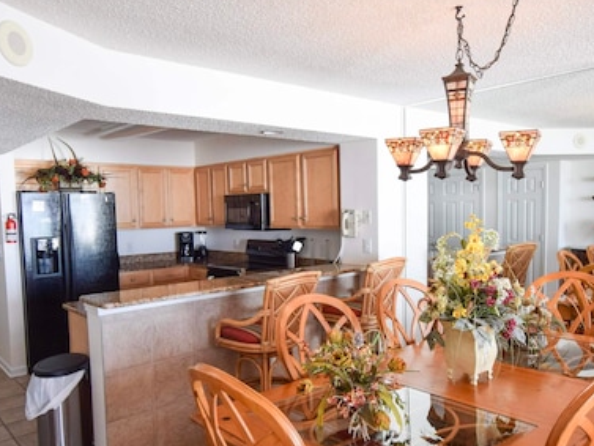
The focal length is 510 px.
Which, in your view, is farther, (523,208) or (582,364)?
(523,208)

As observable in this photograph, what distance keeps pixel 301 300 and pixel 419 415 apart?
2.46ft

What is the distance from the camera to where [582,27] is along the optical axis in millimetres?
2489

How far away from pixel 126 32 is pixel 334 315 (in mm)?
2330

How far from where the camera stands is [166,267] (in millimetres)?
5884

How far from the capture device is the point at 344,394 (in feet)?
4.98

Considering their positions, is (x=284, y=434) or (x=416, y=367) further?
(x=416, y=367)

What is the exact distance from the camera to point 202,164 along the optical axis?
627cm

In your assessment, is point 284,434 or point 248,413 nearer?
point 284,434

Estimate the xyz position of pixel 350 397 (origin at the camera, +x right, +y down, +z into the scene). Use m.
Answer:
(0.16, 0.52, 1.49)

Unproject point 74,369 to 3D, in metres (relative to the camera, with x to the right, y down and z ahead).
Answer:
(-1.26, 0.84, 2.86)

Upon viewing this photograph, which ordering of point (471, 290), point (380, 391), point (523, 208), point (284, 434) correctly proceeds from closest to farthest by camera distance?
point (284, 434), point (380, 391), point (471, 290), point (523, 208)

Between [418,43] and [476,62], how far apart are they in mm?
598

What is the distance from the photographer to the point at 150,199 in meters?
5.98

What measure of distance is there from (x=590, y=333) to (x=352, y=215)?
202cm

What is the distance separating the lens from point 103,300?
2.90 meters

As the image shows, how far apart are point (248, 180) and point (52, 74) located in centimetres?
314

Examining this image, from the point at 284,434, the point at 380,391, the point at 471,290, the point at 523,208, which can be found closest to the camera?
the point at 284,434

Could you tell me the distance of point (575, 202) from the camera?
3.53 meters

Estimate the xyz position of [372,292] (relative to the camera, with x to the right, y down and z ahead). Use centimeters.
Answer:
(54, 49, 353)

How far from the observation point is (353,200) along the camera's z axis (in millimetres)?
4358

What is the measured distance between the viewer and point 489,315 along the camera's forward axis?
6.44 ft

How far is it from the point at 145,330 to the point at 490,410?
6.45ft
